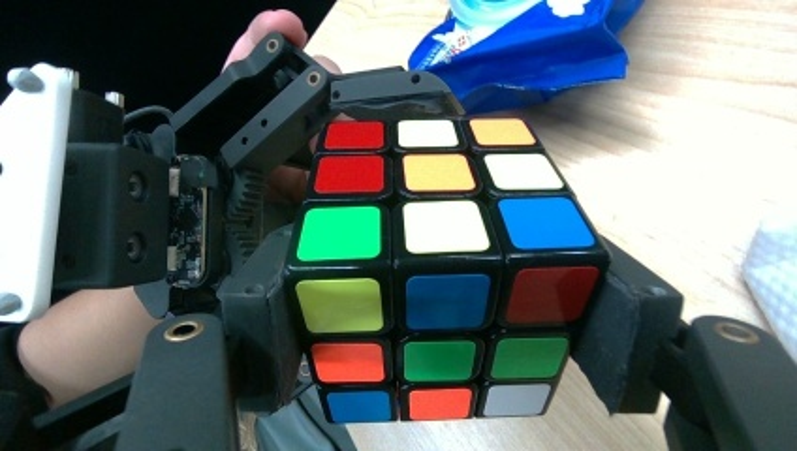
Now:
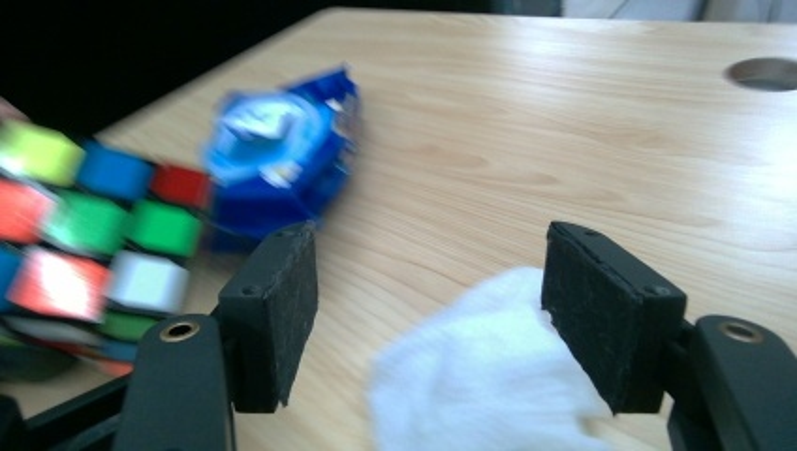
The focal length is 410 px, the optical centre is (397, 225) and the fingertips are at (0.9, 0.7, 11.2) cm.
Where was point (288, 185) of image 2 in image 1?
[588, 11]
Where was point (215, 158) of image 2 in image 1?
[467, 0]
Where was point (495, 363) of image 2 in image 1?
out of view
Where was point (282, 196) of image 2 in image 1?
[584, 28]
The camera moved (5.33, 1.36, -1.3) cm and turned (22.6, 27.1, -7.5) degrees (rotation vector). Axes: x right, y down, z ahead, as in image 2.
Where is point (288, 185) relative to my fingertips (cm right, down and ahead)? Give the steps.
Same point in image 1: (588, 11)
Lens distortion: small
Without the rotation = (588, 11) rotated by (-22.6, -27.1, 7.5) degrees = (384, 211)
Parallax in x = 384 - 288 = 96 px
Pixels from centre = 384 - 397 = -13 px
Depth = (focal length * move right - pixels from centre * move ahead) / parallax = (410 * 5.33 - (-13) * (-1.3)) / 96 = (2185.3 - 16.9) / 96 = 2168.4 / 96 = 22.6 cm
Right of the camera = (x - centre x) * depth / focal length = (288 - 397) * 22.6 / 410 = -6.0 cm
Down from the camera = (y - centre y) * depth / focal length = (185 - 225) * 22.6 / 410 = -2.2 cm
From the fingertips = (right, down, depth) - fingertips = (-6.0, -2.2, 22.6) - (0.9, 0.7, 11.2) = (-6.9, -2.9, 11.4) cm
Would closing now pinch that exact spot? no
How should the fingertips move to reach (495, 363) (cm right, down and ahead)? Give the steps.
Same point in image 1: out of view, so can't triangulate
Depth: about 17.8 cm
Right of the camera = (x - centre x) * depth / focal length = (495 - 397) * 17.8 / 410 = 4.3 cm
Down from the camera = (y - centre y) * depth / focal length = (363 - 225) * 17.8 / 410 = 6.0 cm
From the fingertips = (right, down, depth) - fingertips = (4.3, 6.0, 17.8) - (0.9, 0.7, 11.2) = (3.4, 5.3, 6.6) cm
Would closing now pinch that exact spot? no
